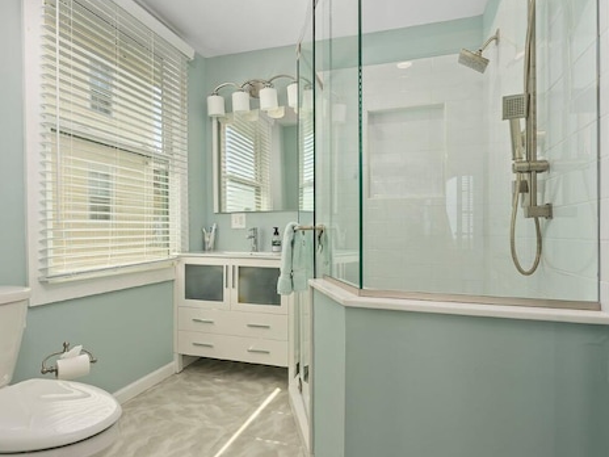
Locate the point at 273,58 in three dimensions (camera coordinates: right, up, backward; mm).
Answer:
(-237, 1304, -2834)

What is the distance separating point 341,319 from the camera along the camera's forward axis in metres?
1.15

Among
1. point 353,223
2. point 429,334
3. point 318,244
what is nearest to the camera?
point 429,334

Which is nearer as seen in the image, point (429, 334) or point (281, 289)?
point (429, 334)

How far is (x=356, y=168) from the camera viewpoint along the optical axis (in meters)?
1.42

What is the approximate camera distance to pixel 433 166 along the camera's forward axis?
1627mm

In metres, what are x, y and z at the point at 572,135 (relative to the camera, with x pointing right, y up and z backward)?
(0.77, 0.27, -1.06)

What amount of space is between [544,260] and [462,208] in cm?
43

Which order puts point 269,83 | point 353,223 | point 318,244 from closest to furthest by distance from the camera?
point 353,223
point 318,244
point 269,83

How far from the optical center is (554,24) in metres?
1.15

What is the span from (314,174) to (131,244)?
4.06 feet

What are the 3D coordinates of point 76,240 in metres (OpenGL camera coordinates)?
(-1.16, -0.06, -1.88)

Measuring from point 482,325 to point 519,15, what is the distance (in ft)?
3.65

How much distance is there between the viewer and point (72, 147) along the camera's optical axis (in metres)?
1.88

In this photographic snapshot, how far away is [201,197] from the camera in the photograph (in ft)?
9.66

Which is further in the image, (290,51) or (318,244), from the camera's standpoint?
(290,51)

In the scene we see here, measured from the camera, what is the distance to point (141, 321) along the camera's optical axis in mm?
2293

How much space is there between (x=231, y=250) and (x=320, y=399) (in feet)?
5.71

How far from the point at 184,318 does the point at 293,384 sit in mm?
912

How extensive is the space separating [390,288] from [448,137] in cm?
81

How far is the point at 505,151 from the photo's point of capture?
141cm

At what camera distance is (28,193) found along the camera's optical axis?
1657 mm

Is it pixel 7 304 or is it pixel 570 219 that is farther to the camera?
pixel 7 304
